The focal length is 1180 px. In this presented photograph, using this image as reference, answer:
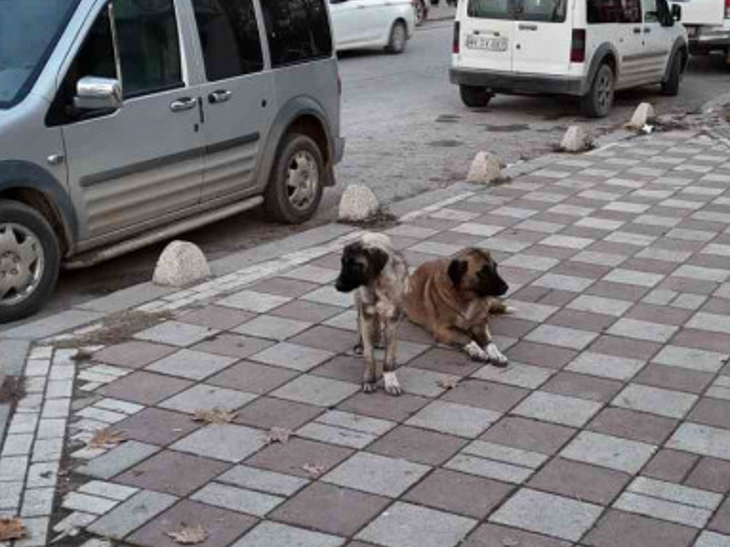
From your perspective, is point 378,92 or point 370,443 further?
point 378,92

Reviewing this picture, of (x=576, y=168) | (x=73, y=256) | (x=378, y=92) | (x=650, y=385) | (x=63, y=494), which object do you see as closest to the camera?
(x=63, y=494)

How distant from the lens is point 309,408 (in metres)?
5.37

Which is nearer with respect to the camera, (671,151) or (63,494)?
(63,494)

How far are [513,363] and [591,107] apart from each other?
9.32m

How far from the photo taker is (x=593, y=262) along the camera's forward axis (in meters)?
7.77

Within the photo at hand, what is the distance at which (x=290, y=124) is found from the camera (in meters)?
8.86

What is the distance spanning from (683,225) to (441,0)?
2954 centimetres

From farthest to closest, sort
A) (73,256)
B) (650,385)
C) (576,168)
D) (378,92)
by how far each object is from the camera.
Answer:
(378,92), (576,168), (73,256), (650,385)

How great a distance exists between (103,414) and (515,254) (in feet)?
11.6

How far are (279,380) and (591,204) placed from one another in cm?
452

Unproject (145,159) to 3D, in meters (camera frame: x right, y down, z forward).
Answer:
(-1.37, -0.72, 7.53)

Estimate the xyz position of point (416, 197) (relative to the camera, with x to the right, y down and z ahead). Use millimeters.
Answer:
(431, -632, 9808)

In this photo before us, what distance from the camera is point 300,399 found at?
5482 mm

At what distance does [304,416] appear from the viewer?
5.28 m

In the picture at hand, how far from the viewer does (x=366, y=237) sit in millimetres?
5581

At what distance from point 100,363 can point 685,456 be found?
2900 mm

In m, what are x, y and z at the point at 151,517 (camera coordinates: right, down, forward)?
(-0.78, 0.90, 4.37)

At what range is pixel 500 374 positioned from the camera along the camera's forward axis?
578 cm

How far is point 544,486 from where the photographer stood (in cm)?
456

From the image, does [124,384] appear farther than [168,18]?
No

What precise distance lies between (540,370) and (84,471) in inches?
89.6

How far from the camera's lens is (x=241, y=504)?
14.6 feet
